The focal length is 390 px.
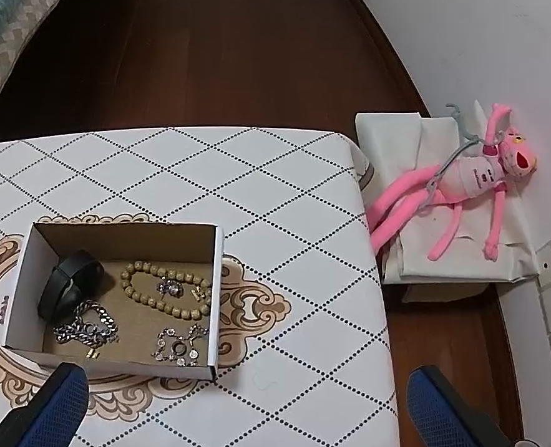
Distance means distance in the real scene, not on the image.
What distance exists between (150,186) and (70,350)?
199 mm

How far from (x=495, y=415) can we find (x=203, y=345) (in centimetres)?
79.7

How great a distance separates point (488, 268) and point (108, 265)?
705 millimetres

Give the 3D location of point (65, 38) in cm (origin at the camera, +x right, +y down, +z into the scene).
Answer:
(-83.5, -78.6, 128.0)

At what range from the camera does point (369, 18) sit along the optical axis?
1434 millimetres

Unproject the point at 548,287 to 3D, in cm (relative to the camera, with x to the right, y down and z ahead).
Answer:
(56.3, 11.4, 63.8)

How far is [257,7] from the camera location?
1493mm

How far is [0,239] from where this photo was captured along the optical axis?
0.361 meters

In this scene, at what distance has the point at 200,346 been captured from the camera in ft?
1.094

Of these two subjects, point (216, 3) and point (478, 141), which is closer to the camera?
point (478, 141)

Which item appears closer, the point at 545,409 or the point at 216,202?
the point at 216,202

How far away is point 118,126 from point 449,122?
91.1cm

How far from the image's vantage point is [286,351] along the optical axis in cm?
34.3

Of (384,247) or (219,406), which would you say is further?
(384,247)

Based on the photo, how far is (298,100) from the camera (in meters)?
1.193

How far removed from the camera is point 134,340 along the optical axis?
329mm

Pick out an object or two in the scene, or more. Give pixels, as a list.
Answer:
- beaded bracelet (166, 289)
- black band (69, 286)
- silver chain (88, 330)

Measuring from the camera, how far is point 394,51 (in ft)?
4.198
